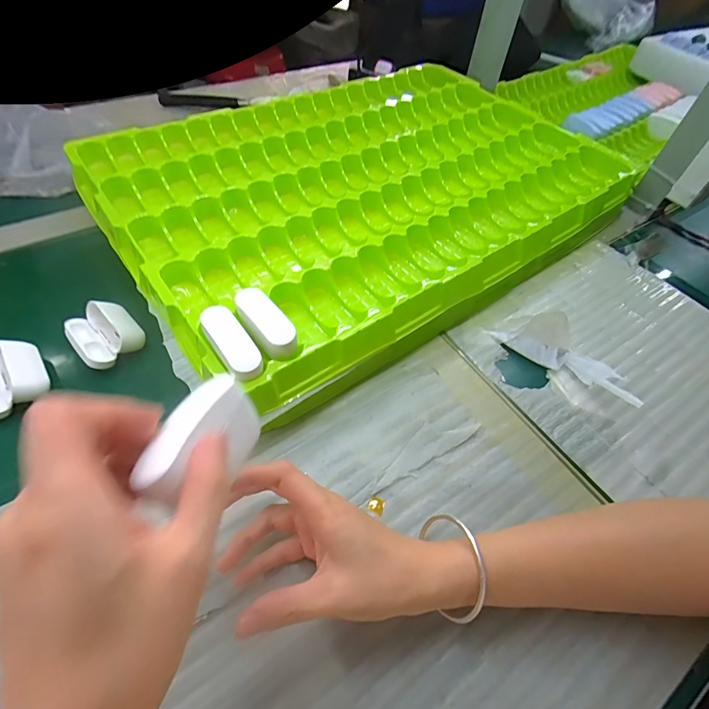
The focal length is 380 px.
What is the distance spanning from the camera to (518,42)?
2.860 ft

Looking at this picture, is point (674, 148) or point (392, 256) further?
point (674, 148)

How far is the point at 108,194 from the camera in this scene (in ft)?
1.295

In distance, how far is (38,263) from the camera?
54.9cm

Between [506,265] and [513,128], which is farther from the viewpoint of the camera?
[513,128]

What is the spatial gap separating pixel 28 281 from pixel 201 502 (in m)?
0.593

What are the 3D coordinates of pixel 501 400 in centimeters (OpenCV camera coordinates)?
(13.3, 4.1, 34.8)

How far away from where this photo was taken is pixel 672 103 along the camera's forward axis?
74.0cm

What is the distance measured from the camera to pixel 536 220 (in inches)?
16.19

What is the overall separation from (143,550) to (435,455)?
0.756ft

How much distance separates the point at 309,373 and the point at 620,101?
2.842 ft

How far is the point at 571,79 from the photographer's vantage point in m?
0.795

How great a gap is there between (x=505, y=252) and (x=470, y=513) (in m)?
0.252

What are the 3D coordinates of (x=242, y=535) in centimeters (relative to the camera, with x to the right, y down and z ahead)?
(-7.2, 11.7, 24.8)

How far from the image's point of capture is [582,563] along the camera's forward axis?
236mm

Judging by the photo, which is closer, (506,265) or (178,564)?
(178,564)

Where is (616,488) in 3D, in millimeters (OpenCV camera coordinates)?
(207, 106, 304)

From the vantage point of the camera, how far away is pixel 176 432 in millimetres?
166

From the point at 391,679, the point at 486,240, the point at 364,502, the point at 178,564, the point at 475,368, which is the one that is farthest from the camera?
the point at 486,240

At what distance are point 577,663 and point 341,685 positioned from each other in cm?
14.5

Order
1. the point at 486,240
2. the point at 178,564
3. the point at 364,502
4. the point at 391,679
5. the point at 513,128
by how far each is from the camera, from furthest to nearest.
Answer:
the point at 513,128 → the point at 486,240 → the point at 364,502 → the point at 391,679 → the point at 178,564

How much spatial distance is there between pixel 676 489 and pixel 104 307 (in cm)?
51.7

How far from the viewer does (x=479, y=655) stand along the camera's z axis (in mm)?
238
